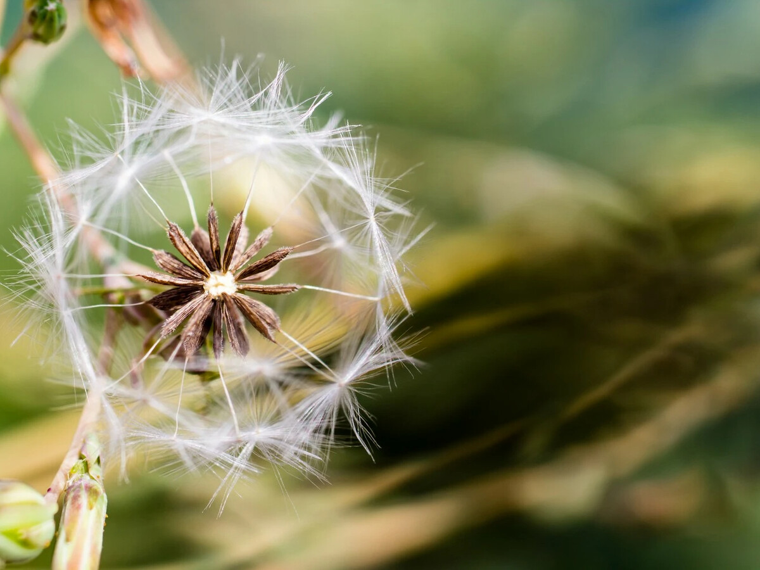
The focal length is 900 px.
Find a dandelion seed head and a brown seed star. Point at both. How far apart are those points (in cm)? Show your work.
Dandelion seed head: at (224, 282), depth ≈ 3.8 cm
Brown seed star: at (216, 285), depth ≈ 3.8 cm
Gap across the image ≈ 0.0 cm
Depth gap = 3.8 − 3.8 = 0.0 cm
Total distance = √(gap across the image² + depth gap²) = √(0.0² + 0.0²) = 0.0 cm
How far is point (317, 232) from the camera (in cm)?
4.8
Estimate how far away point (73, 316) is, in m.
0.038
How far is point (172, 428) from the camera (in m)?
0.039
